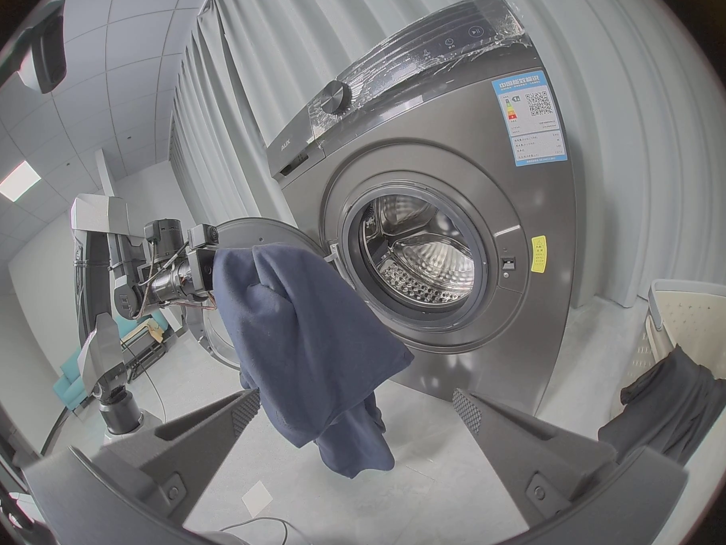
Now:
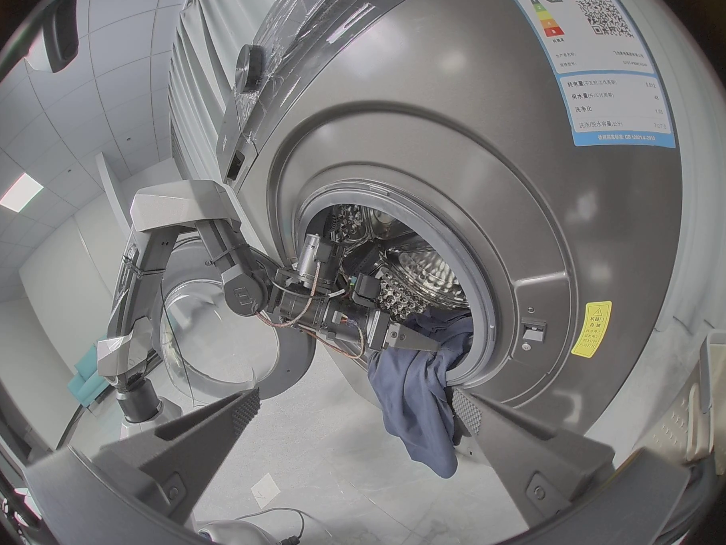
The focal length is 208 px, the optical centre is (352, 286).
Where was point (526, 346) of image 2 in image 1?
[505, 274]
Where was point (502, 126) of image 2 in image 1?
[486, 159]
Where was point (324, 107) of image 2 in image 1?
[394, 136]
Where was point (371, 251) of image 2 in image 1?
[382, 244]
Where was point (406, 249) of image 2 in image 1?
[409, 243]
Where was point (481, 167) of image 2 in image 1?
[476, 177]
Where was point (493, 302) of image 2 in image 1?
[484, 248]
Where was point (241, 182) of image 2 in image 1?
[296, 177]
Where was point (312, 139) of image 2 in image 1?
[376, 153]
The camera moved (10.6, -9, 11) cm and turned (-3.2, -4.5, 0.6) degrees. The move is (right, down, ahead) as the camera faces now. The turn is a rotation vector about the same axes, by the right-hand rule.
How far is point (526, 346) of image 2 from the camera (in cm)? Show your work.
In image 1: (505, 274)
Lens distortion: too large to triangulate
Depth ~ 15.3 cm
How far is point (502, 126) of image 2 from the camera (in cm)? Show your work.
In image 1: (486, 159)
Lens distortion: too large to triangulate
Depth ~ 8.1 cm
